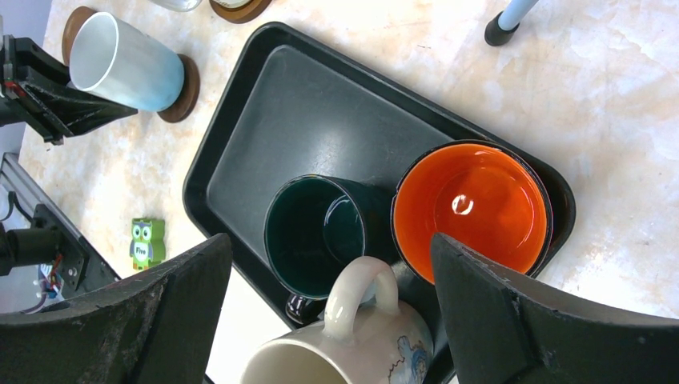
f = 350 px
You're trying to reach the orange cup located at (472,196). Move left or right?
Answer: Easy: right.
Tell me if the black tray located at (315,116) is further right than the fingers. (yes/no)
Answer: no
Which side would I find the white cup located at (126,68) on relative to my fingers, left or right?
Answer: Should be left.
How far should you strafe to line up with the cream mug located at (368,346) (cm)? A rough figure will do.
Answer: Close to 2 centimeters right.
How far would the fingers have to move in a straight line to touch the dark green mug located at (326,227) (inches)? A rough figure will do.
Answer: 7 inches.
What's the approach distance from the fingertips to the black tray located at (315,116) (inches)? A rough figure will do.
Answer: Roughly 8 inches.
